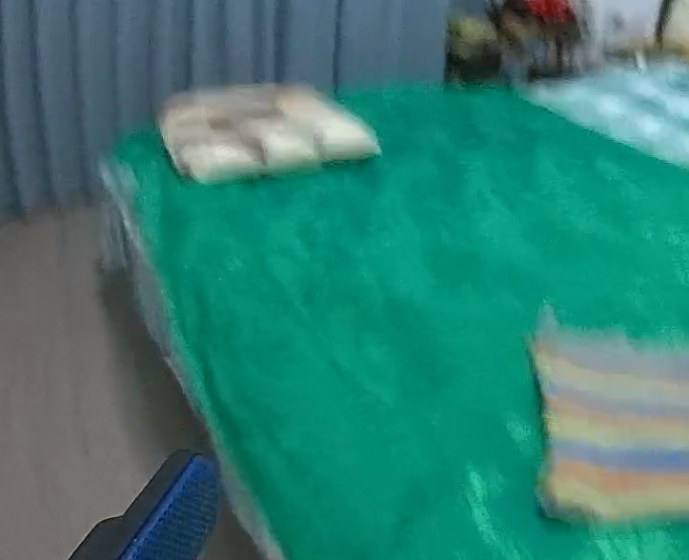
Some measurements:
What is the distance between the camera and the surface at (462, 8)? 102.6 inches
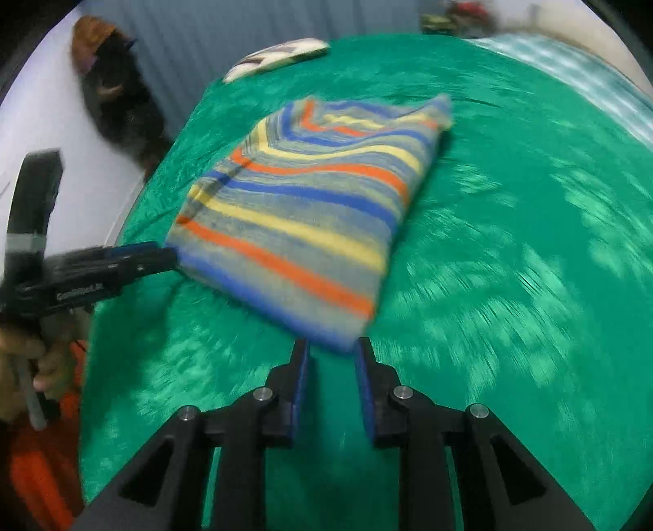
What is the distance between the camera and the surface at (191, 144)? 11.9 inches
